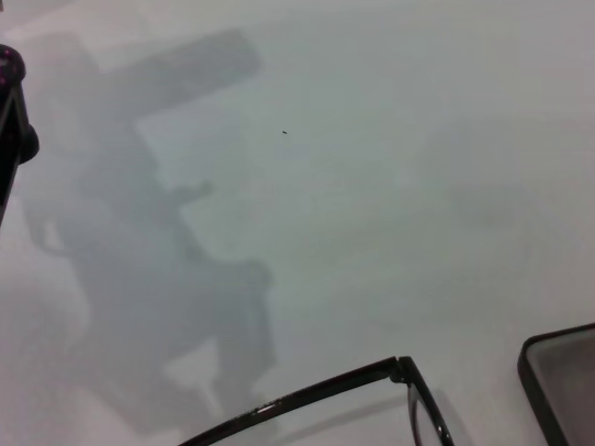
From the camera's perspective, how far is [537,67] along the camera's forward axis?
0.342 m

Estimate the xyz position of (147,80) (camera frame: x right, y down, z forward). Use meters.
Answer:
(-0.079, -0.075, 0.358)

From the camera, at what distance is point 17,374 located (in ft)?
0.861

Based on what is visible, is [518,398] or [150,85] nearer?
[518,398]

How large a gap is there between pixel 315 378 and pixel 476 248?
89mm

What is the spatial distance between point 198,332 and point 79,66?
0.181m

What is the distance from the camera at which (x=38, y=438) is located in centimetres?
24.6

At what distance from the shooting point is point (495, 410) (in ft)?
0.781

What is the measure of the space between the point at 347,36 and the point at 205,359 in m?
0.200

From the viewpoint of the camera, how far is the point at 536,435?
23.2cm

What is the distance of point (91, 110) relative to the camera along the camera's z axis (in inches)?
13.66

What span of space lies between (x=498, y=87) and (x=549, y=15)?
65 millimetres

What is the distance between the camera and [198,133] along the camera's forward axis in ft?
1.089

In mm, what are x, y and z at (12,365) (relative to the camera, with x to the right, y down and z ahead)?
(-111, 56, 265)

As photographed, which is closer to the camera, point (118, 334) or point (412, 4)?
point (118, 334)

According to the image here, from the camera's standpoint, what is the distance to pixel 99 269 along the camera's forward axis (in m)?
0.288

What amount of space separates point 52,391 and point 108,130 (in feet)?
0.450

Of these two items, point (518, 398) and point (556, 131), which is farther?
point (556, 131)

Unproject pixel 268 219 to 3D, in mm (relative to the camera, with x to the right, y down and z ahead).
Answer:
(-13, -2, 296)

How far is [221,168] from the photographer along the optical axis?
31.7cm

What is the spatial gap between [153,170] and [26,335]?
0.307 ft
